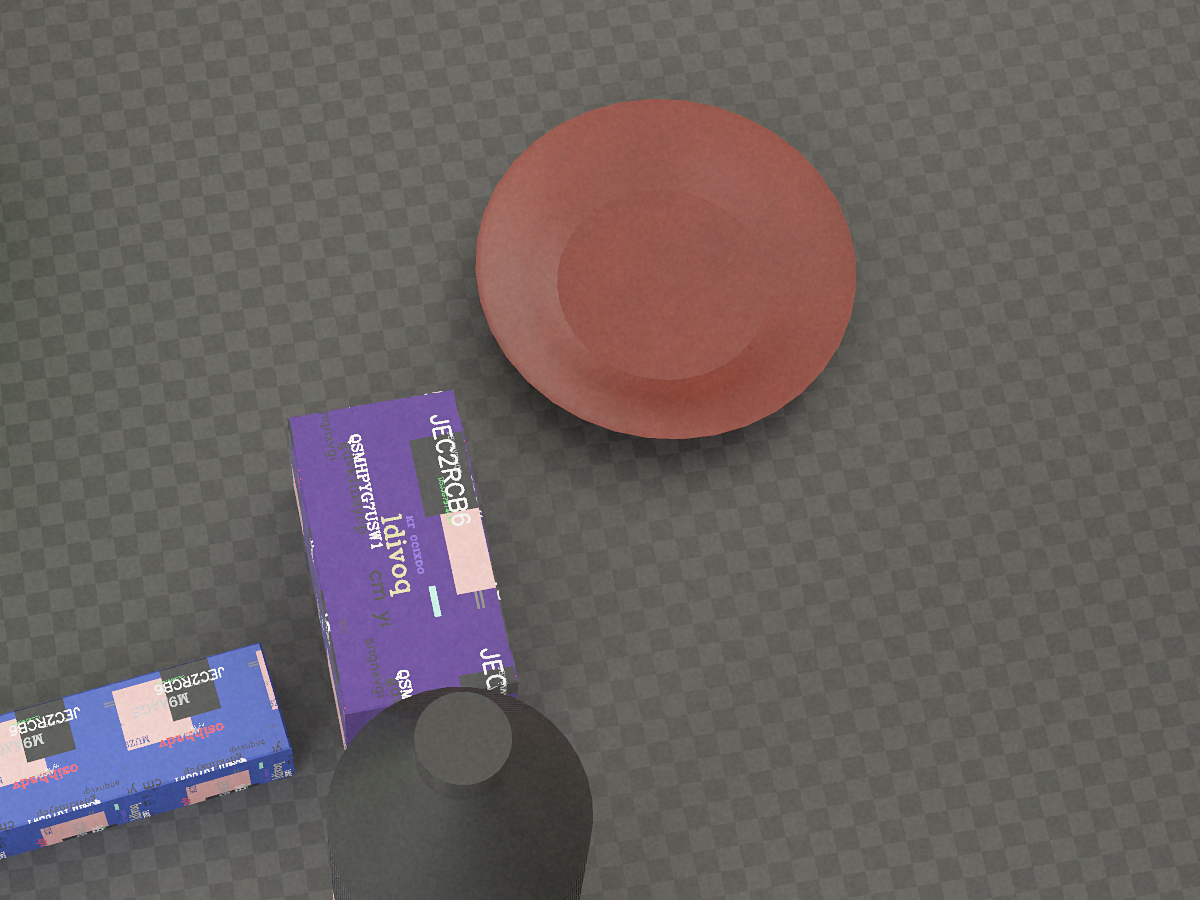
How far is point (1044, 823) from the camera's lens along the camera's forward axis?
4.084ft

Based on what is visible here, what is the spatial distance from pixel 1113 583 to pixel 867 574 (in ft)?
0.348

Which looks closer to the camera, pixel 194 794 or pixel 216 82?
pixel 194 794

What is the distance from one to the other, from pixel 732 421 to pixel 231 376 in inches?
8.60

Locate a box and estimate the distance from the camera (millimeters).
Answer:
(398, 554), 1200 millimeters

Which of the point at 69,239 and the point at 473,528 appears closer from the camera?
the point at 473,528

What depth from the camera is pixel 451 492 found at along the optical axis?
121.2 cm

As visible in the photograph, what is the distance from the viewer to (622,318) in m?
1.323

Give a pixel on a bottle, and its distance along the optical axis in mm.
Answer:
(459,803), 931 mm

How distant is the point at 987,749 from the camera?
4.122ft

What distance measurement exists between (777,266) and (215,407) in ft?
0.838

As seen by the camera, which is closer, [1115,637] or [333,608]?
[333,608]

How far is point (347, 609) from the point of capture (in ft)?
3.903

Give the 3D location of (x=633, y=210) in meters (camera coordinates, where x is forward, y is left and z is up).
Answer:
(1.345, -0.015, 0.107)

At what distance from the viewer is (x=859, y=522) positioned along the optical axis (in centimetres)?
129.5

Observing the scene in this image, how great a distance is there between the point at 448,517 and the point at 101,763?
0.554 ft

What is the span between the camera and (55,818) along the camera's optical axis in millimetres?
1190

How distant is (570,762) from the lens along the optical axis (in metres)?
0.991

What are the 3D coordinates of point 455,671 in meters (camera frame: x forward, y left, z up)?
(1.182, 0.057, -0.087)
